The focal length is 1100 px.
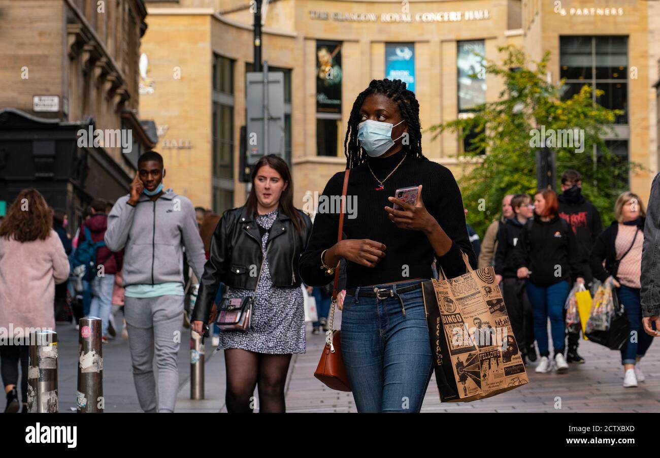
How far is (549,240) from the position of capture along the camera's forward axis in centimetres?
1170

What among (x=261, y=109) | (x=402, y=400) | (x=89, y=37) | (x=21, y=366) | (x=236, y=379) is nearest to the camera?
(x=402, y=400)

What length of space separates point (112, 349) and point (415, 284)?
35.8ft

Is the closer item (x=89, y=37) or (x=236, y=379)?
(x=236, y=379)

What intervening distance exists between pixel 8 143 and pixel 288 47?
124ft

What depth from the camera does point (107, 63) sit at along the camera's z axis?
30.4m

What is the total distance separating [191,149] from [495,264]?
4442 cm

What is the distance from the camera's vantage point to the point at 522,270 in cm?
1174

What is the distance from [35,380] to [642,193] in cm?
4509

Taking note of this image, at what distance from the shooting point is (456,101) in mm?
60688

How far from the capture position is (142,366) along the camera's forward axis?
753 cm

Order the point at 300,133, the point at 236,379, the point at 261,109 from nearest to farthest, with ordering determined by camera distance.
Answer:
the point at 236,379 → the point at 261,109 → the point at 300,133

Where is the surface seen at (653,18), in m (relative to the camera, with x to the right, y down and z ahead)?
(14.25, -9.29, 48.50)

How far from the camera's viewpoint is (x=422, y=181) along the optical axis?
175 inches

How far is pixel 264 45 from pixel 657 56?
68.0ft

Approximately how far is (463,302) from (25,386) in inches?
210

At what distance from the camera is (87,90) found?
2814 centimetres

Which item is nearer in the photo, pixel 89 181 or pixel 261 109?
pixel 261 109

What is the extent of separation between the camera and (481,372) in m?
4.23

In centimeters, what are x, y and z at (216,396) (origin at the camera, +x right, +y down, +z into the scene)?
(-103, 152, 1001)

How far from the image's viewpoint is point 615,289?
1045 centimetres

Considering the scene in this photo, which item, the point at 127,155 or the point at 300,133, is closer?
the point at 127,155

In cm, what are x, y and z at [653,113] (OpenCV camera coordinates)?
(1426, -509, 4853)
